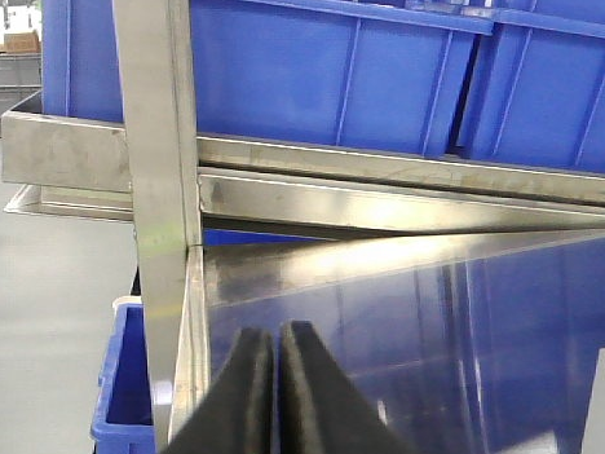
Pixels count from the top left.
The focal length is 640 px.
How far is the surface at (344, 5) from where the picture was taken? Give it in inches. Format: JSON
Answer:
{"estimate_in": 25.4}
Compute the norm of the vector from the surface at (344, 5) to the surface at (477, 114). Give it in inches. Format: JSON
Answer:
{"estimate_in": 8.1}
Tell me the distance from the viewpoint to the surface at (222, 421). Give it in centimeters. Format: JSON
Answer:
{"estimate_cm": 8.4}
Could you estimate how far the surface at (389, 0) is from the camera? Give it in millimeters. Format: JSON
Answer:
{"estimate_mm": 1547}
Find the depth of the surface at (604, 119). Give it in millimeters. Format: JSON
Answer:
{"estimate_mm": 745}
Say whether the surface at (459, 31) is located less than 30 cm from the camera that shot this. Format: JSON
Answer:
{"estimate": false}
